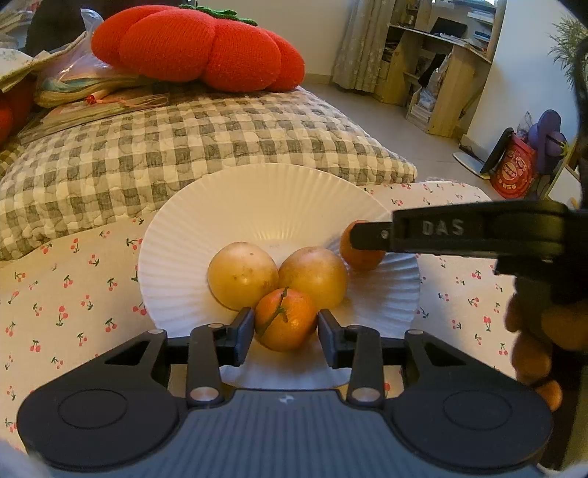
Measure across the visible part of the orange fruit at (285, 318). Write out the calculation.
Real size ≈ 3.6 cm
Edge pixels: (284, 351), (287, 287)
Size in the image = √((287 - 284)² + (351 - 287)²) = 64 px
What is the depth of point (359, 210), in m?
0.24
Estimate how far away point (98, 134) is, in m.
0.24
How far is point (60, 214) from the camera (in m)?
0.21
